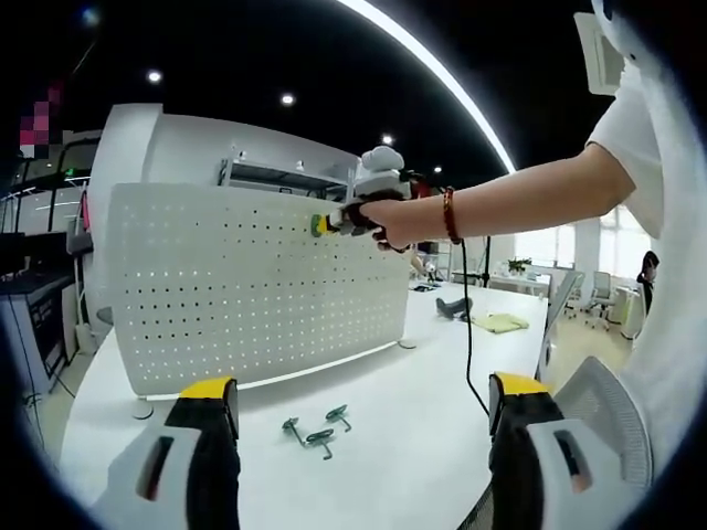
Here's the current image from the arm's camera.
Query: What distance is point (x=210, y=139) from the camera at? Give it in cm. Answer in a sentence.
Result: Point (x=210, y=139) has a depth from the camera of 204.7cm.
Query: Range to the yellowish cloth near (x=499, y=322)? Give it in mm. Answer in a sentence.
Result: In this image, the depth of the yellowish cloth near (x=499, y=322) is roughly 830mm.
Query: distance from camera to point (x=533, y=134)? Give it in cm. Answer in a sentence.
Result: From the lens, point (x=533, y=134) is about 242.3cm away.
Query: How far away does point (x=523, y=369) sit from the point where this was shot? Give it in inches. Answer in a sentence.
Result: Point (x=523, y=369) has a depth from the camera of 18.3in.
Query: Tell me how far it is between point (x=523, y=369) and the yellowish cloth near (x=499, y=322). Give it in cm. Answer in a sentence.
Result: The Euclidean distance from point (x=523, y=369) to the yellowish cloth near (x=499, y=322) measures 39.8cm.
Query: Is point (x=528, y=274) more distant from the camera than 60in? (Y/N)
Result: Y.
